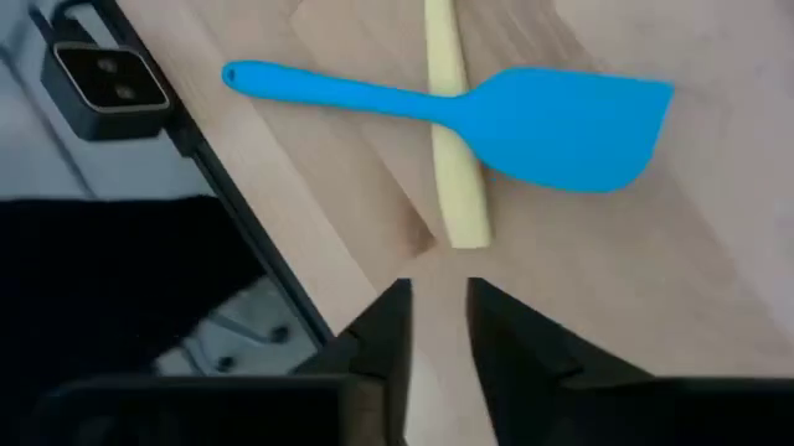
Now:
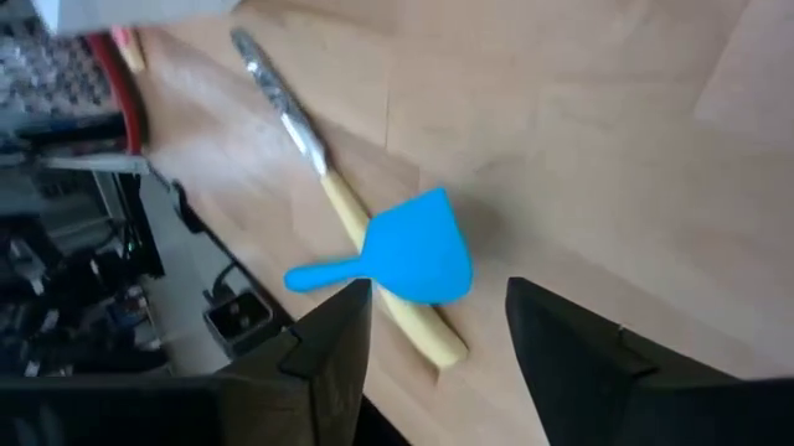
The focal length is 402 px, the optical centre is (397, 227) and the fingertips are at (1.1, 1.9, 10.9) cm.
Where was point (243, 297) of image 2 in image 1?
[126, 60]
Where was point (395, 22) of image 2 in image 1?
out of view
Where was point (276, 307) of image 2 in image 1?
[172, 96]
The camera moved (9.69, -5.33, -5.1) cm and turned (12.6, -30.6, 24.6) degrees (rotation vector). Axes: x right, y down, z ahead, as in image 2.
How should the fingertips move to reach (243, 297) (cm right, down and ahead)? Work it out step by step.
In image 1: (126, 60)
Lens distortion: small
Corrected for the turn = (126, 60) rotated by (-12.6, 30.6, -24.6) degrees = (356, 235)
Shift in x = 356 - 243 = 113 px
Pixels from centre = 356 - 397 = -41 px
Depth = (focal length × move right - pixels from centre × move ahead) / shift = (402 × 9.69 - (-41) × (-5.1)) / 113 = (3895.38 - 209.1) / 113 = 3686.28 / 113 = 32.6 cm
Right of the camera = (x - centre x) × depth / focal length = (243 - 397) × 32.6 / 402 = -12.5 cm
Down from the camera = (y - centre y) × depth / focal length = (297 - 227) × 32.6 / 402 = 5.7 cm
From the fingertips = (right, down, depth) - fingertips = (-12.5, 5.7, 32.6) - (1.1, 1.9, 10.9) = (-13.6, 3.8, 21.7) cm
Would the fingertips close on that exact spot? no
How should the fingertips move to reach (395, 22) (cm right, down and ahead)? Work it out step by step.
In image 1: out of view, so can't triangulate
Depth ≈ 14.0 cm
Right of the camera = (x - centre x) × depth / focal length = (395 - 397) × 14.0 / 402 = -0.1 cm
Down from the camera = (y - centre y) × depth / focal length = (22 - 227) × 14.0 / 402 = -7.1 cm
From the fingertips = (right, down, depth) - fingertips = (-0.1, -7.1, 14.0) - (1.1, 1.9, 10.9) = (-1.2, -9.0, 3.1) cm
Would the fingertips close on that exact spot? no
